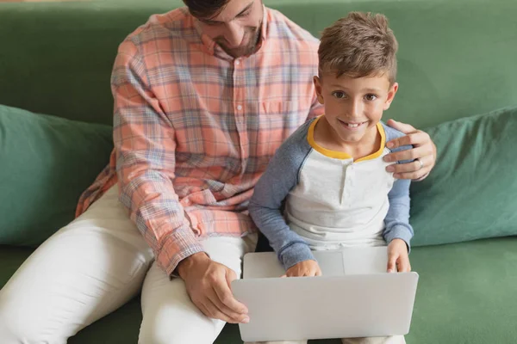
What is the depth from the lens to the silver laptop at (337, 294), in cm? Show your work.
Edge pixels: (232, 292), (417, 288)
Actual size parallel to the image plane: about 36.6 cm
Apparent size = sqrt((417 - 232)^2 + (292 - 288)^2) = 185 px
Focal length: about 510 px
Depth = focal length * actual size / apparent size = 510 * 36.6 / 185 = 100.9 cm
